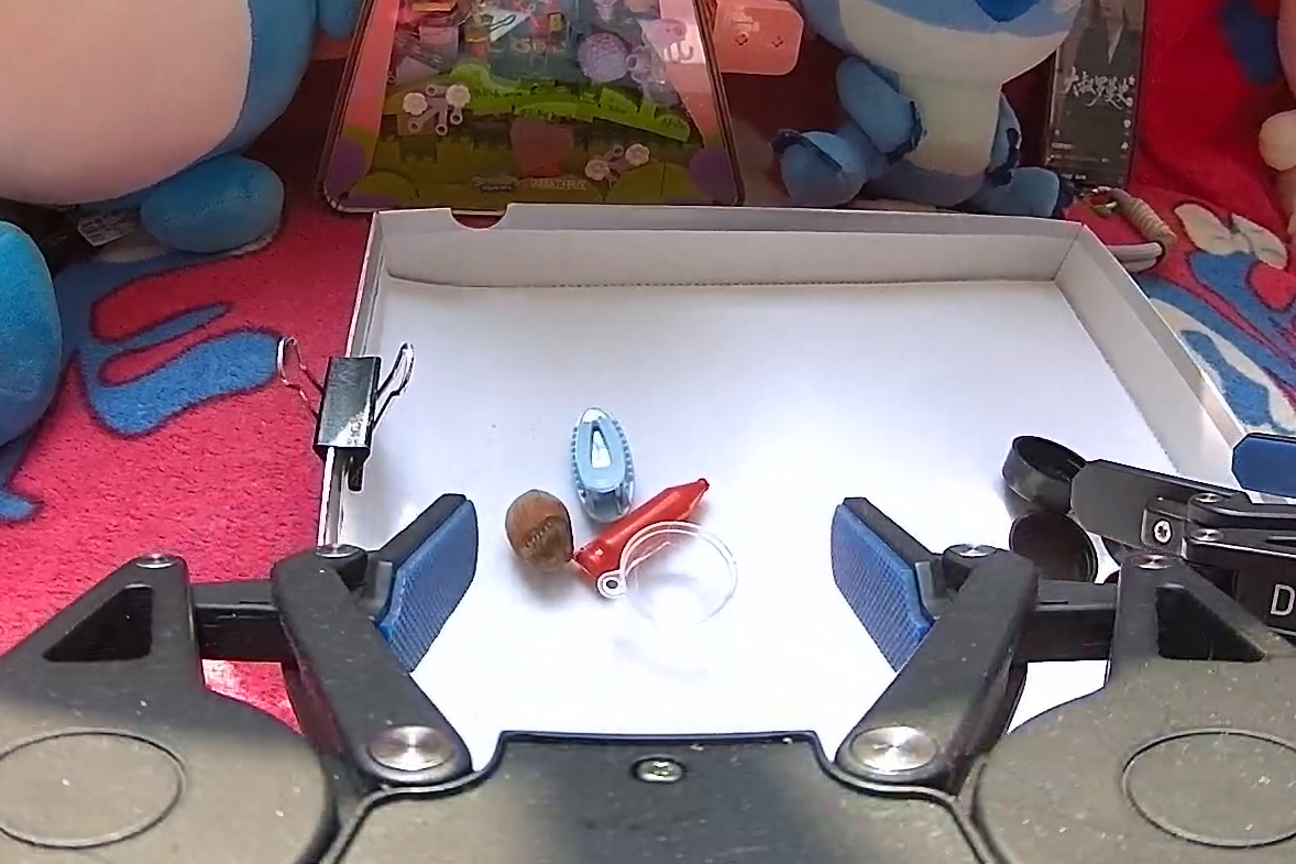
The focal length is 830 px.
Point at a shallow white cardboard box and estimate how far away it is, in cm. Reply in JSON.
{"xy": [794, 359], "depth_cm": 29.5}
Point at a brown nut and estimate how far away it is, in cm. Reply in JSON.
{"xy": [538, 523], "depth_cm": 21.2}
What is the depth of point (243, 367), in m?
0.26
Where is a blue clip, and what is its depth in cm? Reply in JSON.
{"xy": [599, 444], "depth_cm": 24.4}
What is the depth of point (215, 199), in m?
0.29
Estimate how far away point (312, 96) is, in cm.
32.3
